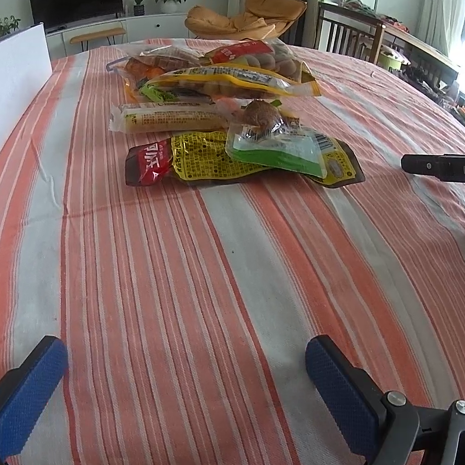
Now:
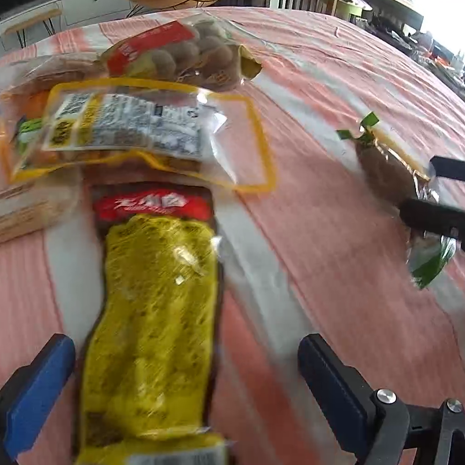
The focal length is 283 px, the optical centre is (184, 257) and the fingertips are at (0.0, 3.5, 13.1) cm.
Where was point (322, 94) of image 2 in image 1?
[356, 107]
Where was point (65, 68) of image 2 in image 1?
[177, 56]
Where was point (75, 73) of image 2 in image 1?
[183, 62]
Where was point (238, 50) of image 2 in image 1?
[300, 65]
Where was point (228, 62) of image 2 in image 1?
[293, 72]
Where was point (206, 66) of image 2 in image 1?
[279, 72]
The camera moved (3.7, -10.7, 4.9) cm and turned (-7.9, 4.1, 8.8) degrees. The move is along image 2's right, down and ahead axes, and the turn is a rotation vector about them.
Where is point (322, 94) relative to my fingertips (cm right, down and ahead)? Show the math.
Match in image 1: (356, 107)
Lens distortion: too large to triangulate
Depth by eye ≈ 20.5 cm
Right of the camera ≈ 12.7 cm
Down from the camera ≈ -14.9 cm
From the fingertips = (right, down, depth) - fingertips = (12.7, -14.9, 20.5) - (0.0, 3.5, 13.1) = (12.7, -18.4, 7.4) cm
Between the fingers? no
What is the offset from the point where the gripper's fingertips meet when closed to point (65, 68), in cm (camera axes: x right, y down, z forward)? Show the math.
Match in image 1: (177, 56)
Lens distortion: too large to triangulate
Depth by eye ≈ 18.8 cm
Right of the camera ≈ -10.3 cm
Down from the camera ≈ -16.3 cm
From the fingertips = (right, down, depth) - fingertips = (-10.3, -16.3, 18.8) - (0.0, 3.5, 13.1) = (-10.3, -19.8, 5.7) cm
Between the fingers? no
